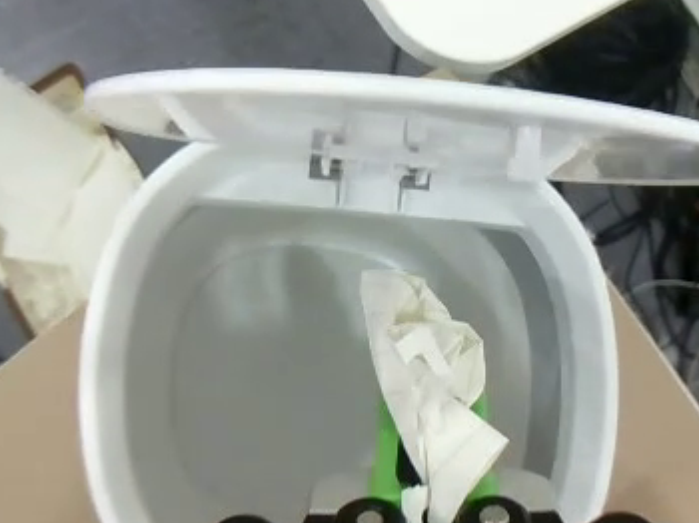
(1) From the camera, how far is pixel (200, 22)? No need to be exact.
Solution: 49 inches
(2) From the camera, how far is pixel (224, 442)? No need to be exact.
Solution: 11 inches
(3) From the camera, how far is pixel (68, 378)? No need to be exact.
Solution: 11 inches
